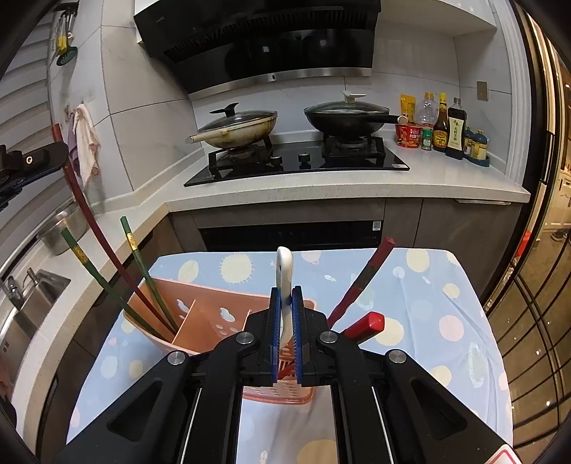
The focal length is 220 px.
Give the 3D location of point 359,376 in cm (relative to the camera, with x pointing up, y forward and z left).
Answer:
(-4.2, 5.6, -2.2)

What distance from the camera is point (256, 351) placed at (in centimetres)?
7.5

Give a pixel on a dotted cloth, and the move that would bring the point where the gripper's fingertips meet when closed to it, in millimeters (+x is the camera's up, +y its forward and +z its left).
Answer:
(428, 303), offset (-67, 165, -228)

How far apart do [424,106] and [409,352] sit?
1073 millimetres

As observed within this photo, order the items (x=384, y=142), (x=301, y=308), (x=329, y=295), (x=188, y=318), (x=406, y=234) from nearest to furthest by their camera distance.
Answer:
(x=301, y=308), (x=188, y=318), (x=329, y=295), (x=406, y=234), (x=384, y=142)

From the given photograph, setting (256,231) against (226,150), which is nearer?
(256,231)

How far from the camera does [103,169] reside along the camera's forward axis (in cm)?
58.6

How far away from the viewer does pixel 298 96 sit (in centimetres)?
89.6

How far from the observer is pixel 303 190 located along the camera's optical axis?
1.856 ft

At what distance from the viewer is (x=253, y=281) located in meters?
0.38

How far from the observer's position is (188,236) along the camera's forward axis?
727 mm

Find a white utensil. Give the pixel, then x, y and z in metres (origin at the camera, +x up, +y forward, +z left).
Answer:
(284, 264), at (-0.012, 0.107, 0.001)

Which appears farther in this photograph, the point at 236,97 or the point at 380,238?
the point at 236,97

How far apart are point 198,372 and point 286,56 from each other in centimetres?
104.4

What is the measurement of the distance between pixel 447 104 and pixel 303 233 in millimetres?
922

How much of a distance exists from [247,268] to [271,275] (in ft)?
0.16

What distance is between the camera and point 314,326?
3.45 inches

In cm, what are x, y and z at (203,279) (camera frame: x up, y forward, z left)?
(-7.7, 40.1, 16.1)

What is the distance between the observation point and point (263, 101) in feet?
3.05
